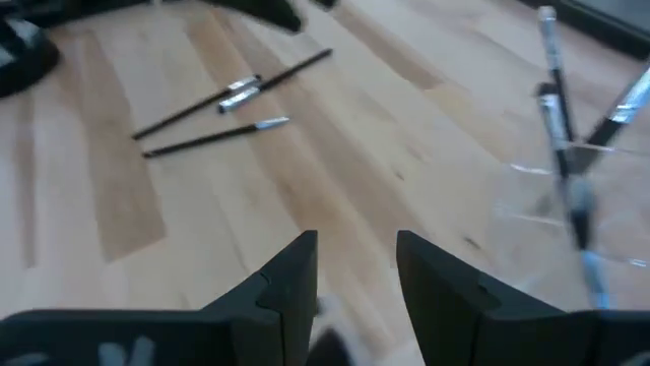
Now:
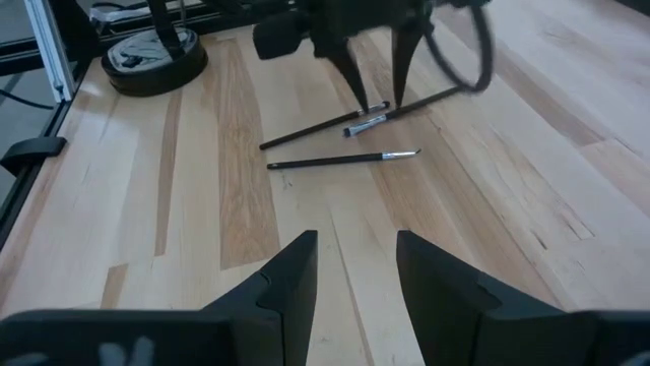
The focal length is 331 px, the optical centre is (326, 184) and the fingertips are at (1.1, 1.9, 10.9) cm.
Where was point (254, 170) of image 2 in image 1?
[129, 162]
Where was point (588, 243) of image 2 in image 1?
[429, 166]
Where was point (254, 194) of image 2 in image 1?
[133, 187]
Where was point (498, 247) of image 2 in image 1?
[365, 187]
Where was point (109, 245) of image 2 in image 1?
out of view
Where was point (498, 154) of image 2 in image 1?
[360, 108]
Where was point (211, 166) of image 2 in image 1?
[80, 165]
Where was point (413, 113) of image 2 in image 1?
[284, 82]
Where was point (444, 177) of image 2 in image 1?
[316, 137]
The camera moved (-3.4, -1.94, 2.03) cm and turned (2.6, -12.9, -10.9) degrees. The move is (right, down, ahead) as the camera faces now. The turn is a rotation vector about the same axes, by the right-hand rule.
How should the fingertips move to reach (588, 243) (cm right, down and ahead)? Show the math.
In image 1: (429, 166)
Lens distortion: small
Corrected for the turn = (429, 166) rotated by (-2.6, 12.9, 10.9) degrees = (518, 209)
Shift in x = 518 - 588 = -70 px
Pixels from centre = 518 - 326 = 192 px
Depth = (focal length * move right - pixels from centre * move ahead) / shift = (331 * (-3.4) - 192 * 2.03) / (-70) = (-1125.4 - 389.76) / (-70) = -1515.16 / (-70) = 21.6 cm
Right of the camera ~ 17.4 cm
Down from the camera ~ 3.9 cm
From the fingertips = (right, down, depth) - fingertips = (17.4, 3.9, 21.6) - (1.1, 1.9, 10.9) = (16.3, 2.0, 10.7) cm
Is that point where the fingertips would close? no
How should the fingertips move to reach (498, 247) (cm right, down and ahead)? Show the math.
In image 1: (365, 187)
Lens distortion: small
Corrected for the turn = (365, 187) rotated by (-2.6, 12.9, 10.9) degrees = (441, 218)
Shift in x = 441 - 498 = -57 px
Pixels from centre = 441 - 326 = 115 px
Depth = (focal length * move right - pixels from centre * move ahead) / shift = (331 * (-3.4) - 115 * 2.03) / (-57) = (-1125.4 - 233.45) / (-57) = -1358.85 / (-57) = 23.8 cm
Right of the camera ~ 12.5 cm
Down from the camera ~ 4.6 cm
From the fingertips = (right, down, depth) - fingertips = (12.5, 4.6, 23.8) - (1.1, 1.9, 10.9) = (11.4, 2.7, 12.9) cm
Is that point where the fingertips would close? no
